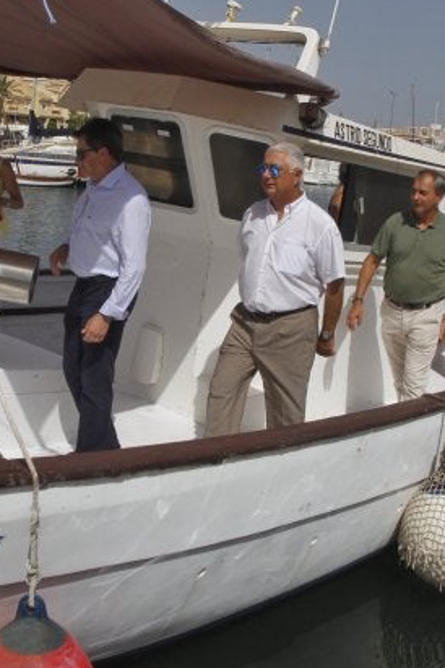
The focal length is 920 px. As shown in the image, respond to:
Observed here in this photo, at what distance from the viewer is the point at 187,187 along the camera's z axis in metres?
5.12

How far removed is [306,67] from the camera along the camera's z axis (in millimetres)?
5936

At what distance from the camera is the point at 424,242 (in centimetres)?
558

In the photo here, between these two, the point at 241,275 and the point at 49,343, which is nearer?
the point at 241,275

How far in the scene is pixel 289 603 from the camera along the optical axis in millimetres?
5231

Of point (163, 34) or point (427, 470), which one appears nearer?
point (163, 34)

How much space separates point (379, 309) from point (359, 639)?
1993mm

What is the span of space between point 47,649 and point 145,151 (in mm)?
2942

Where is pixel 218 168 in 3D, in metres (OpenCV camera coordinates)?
(-0.02, -0.91, 5.03)

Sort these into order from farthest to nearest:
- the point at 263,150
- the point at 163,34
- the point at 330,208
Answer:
the point at 330,208 > the point at 263,150 > the point at 163,34

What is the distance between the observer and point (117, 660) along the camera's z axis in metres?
4.34

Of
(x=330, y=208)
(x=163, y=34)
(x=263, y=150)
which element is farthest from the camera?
(x=330, y=208)

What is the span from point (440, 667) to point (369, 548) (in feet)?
2.32

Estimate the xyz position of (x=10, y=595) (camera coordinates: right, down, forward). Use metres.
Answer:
(-0.79, 0.97, 3.52)

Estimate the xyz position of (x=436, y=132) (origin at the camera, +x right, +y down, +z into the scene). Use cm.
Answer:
(225, -212, 961)

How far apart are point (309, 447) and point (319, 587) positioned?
142 cm

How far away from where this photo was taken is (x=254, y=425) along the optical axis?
205 inches

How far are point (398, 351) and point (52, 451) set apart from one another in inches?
91.6

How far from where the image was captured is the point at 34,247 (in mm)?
24194

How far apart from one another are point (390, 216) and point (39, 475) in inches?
131

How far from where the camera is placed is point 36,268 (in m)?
4.54

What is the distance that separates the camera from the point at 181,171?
512 centimetres

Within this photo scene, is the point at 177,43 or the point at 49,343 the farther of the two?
the point at 49,343
